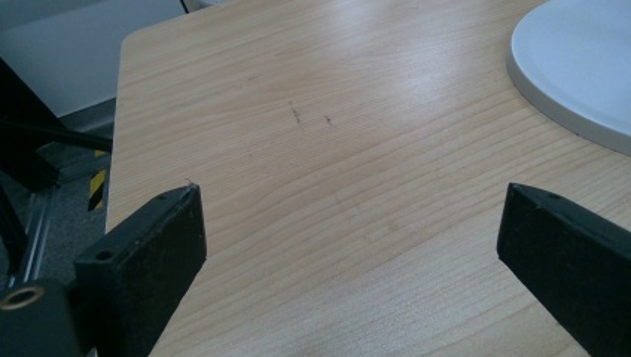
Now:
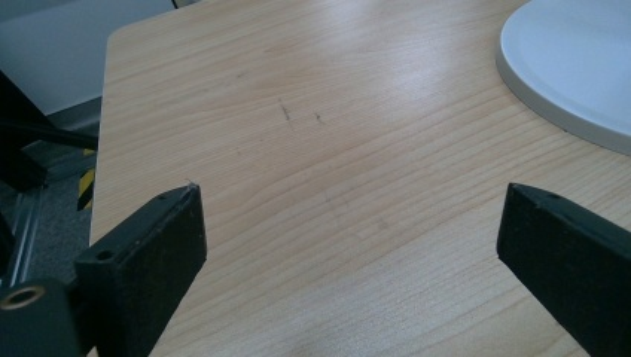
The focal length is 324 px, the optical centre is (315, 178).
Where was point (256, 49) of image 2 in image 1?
[267, 53]
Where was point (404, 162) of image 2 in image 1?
[414, 165]
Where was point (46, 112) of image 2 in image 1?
[59, 114]
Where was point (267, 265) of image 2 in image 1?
[278, 266]
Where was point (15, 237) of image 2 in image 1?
[28, 236]
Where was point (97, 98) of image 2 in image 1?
[110, 100]
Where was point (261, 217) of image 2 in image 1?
[272, 219]
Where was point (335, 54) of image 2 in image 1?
[345, 57]
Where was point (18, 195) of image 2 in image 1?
[31, 195]
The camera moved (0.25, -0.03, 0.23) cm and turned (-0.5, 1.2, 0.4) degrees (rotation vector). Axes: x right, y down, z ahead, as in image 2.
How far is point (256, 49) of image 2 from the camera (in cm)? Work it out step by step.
Match in image 1: (267, 53)
Lens distortion: small
With the camera's turn undone = (267, 53) rotated by (0.5, -1.2, -0.4) degrees = (259, 50)
Disparity in x = 259 − 256 = 3 px, too small to triangulate
Depth by eye ≈ 32.2 cm
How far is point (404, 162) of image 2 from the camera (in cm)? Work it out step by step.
Match in image 1: (414, 165)
Lens distortion: small
With the camera's turn undone = (414, 165) rotated by (0.5, -1.2, -0.4) degrees = (407, 162)
Disparity in x = 407 − 404 = 3 px, too small to triangulate
Depth by eye ≈ 20.5 cm
